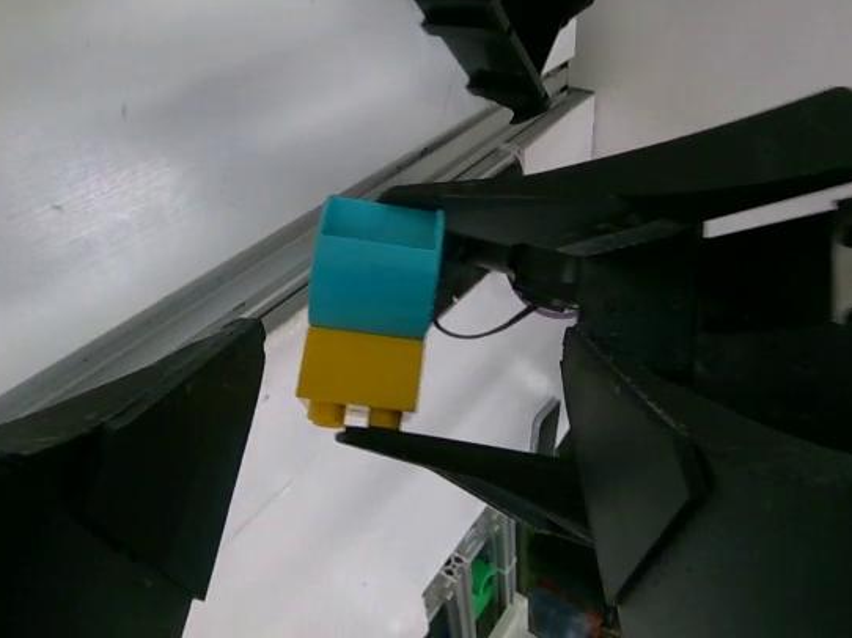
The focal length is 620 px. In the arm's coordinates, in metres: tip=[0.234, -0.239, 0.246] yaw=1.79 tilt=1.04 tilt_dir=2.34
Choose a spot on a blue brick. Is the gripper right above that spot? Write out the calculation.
Blue brick: pixel (376, 267)
Where the gripper would land: (351, 314)
Error right in the picture ≈ 0.006 m
Error up in the picture ≈ 0.012 m
Picture right, in the arm's axes = (cos(yaw), sin(yaw)) = (cos(1.79), sin(1.79)) = (-0.217, 0.976)
Picture up, in the arm's axes = (-sin(yaw), cos(yaw)) = (-0.976, -0.217)
Move = error right × picture right + error up × picture up = 0.006 × (-0.217, 0.976) + 0.012 × (-0.976, -0.217) = (-0.013, 0.003) m
Goal = tip + move = (0.234, -0.239) + (-0.013, 0.003) = (0.221, -0.236) m
Length of the move = √((-0.013)² + 0.003²) = 0.013 m
Lined up (within 0.02 m)? 0.013 < 0.02, so yes
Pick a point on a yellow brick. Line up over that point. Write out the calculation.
Yellow brick: pixel (351, 370)
Where the gripper would land: (351, 314)
Error right in the picture ≈ -0.003 m
Error up in the picture ≈ -0.015 m
Picture right, in the arm's axes = (cos(yaw), sin(yaw)) = (cos(1.79), sin(1.79)) = (-0.217, 0.976)
Picture up, in the arm's axes = (-sin(yaw), cos(yaw)) = (-0.976, -0.217)
Move = error right × picture right + error up × picture up = -0.003 × (-0.217, 0.976) + (-0.015) × (-0.976, -0.217) = (0.015, 0.000) m
Goal = tip + move = (0.234, -0.239) + (0.015, 0.000) = (0.249, -0.239) m
Length of the move = √(0.015² + 0.000²) = 0.015 m
Already lined up (within 0.02 m)? 0.015 < 0.02, so yes
